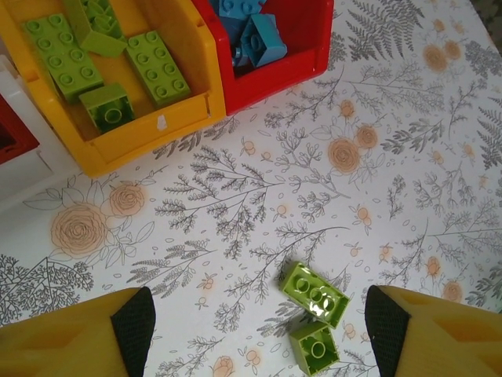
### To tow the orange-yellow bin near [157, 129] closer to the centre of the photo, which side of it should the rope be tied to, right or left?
right

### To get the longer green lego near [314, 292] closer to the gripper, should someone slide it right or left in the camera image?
left

